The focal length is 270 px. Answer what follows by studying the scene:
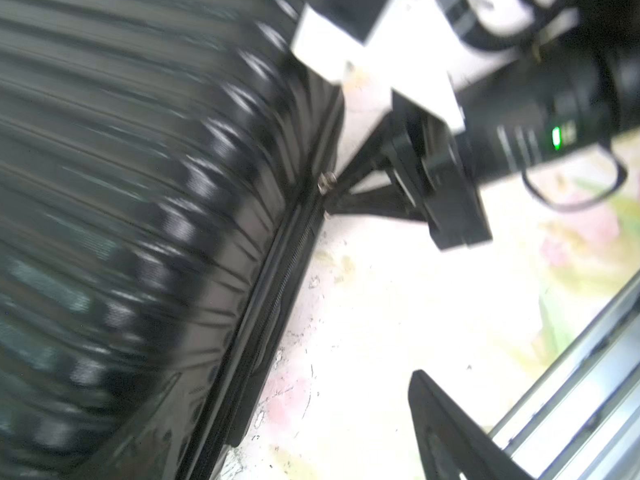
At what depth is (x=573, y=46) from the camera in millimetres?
129

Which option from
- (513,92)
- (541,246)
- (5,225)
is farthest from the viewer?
(541,246)

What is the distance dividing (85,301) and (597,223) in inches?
18.39

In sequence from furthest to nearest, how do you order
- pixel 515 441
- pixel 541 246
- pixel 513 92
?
pixel 541 246, pixel 515 441, pixel 513 92

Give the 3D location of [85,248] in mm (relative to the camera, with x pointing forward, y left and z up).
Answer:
(101, 92, -3)

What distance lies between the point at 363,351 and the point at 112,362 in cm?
24.3

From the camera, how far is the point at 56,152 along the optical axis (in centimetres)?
10.6

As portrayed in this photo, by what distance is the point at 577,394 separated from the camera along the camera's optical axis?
0.283m

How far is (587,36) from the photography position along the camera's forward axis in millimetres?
128

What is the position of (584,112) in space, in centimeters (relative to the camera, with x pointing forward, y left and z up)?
(12.8, -11.6, 5.3)

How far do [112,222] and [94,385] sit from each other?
59 millimetres

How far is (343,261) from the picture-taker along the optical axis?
12.88 inches

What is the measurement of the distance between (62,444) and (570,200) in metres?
0.474

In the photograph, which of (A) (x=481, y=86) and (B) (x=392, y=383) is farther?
(B) (x=392, y=383)

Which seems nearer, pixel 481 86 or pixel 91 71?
pixel 91 71

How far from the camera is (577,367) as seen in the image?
11.45 inches

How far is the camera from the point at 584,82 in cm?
12.6

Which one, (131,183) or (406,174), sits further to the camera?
(406,174)

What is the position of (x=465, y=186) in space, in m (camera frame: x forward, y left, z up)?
(0.134, -0.068, 0.024)

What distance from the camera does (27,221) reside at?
0.102 m

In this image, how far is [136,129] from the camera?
0.106 metres

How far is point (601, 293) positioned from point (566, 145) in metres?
0.270

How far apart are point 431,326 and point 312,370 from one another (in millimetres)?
135
